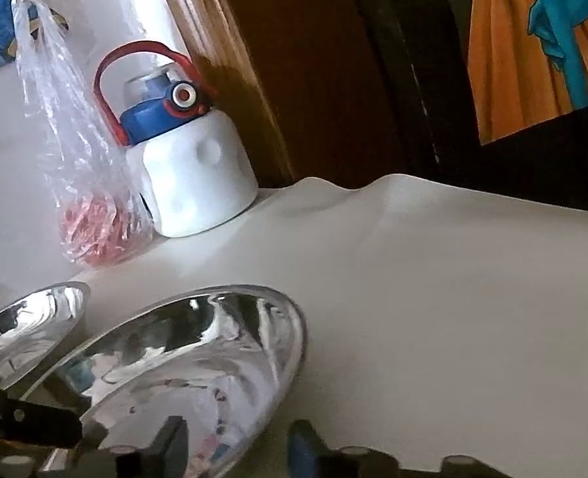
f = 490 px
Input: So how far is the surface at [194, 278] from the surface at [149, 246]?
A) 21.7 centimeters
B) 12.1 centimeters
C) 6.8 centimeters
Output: B) 12.1 centimeters
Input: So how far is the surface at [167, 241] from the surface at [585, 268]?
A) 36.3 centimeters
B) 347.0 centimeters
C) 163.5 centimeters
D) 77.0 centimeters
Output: A) 36.3 centimeters
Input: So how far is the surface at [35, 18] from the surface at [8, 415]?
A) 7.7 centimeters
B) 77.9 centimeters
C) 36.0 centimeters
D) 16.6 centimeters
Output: C) 36.0 centimeters
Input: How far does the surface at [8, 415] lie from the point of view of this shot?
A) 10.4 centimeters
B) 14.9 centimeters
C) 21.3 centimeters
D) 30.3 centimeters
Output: B) 14.9 centimeters
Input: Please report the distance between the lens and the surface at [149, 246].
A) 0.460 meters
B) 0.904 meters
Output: A) 0.460 meters
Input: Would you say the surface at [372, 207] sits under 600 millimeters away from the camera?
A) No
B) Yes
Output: B) Yes
